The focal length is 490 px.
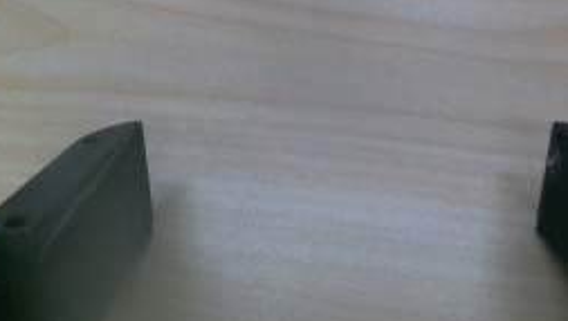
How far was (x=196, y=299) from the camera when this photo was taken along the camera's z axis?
0.101 metres

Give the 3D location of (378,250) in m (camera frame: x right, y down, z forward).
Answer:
(0.020, 0.019, 0.103)

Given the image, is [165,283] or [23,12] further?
[23,12]

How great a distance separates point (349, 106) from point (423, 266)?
0.131ft

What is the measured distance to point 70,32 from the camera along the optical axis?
127 mm

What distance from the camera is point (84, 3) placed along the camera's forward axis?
131 millimetres

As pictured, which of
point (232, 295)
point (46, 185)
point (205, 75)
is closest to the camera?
point (46, 185)

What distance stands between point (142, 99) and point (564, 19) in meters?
0.113

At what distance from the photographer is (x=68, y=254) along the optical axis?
0.221 feet

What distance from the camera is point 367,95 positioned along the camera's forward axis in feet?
0.387

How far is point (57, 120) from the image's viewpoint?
0.118 m

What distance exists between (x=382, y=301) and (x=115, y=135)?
2.37 inches

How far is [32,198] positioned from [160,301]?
4.2cm

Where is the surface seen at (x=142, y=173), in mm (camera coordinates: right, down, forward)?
(-25, 2, 88)

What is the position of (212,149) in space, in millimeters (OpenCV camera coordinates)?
(-16, -3, 113)

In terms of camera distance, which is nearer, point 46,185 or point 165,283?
point 46,185

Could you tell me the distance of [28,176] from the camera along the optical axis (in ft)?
0.367

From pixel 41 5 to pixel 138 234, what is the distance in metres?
0.076

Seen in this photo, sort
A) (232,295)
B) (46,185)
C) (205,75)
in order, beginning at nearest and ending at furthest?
(46,185) → (232,295) → (205,75)

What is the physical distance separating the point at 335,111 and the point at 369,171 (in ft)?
0.056

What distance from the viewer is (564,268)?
0.096 meters

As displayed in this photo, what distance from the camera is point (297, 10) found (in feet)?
0.422

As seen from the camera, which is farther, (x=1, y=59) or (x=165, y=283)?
(x=1, y=59)
